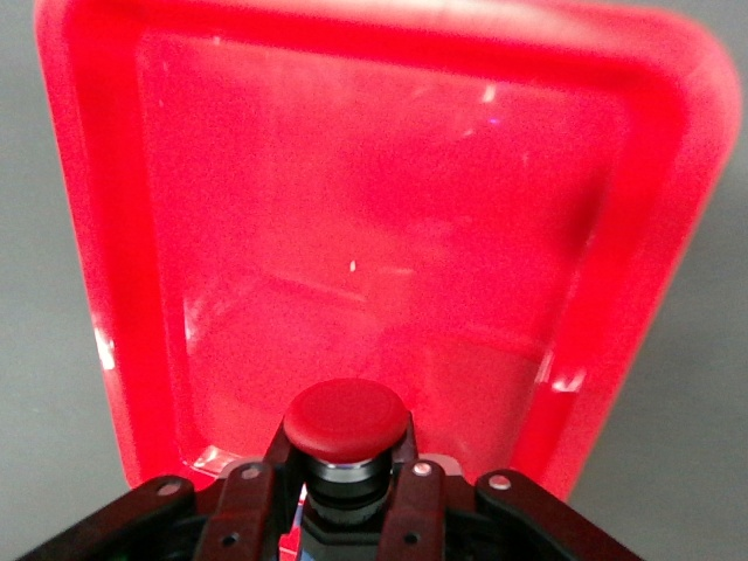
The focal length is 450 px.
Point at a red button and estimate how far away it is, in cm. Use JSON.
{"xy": [346, 420], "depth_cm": 13.6}
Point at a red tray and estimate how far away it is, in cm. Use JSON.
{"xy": [437, 199], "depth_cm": 20.3}
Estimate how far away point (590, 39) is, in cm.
14.8
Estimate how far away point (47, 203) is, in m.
0.263
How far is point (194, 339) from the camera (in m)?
0.278
